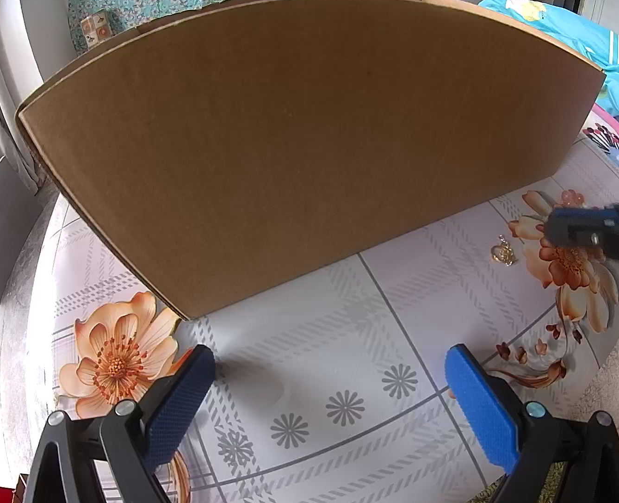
What's the camera's distance to the open cardboard box at (307, 145)?
2.9 inches.

What's the camera's distance to the spot at (313, 488)?
3.2 inches.

What's the camera's distance to the spot at (384, 428)?
3.7 inches.

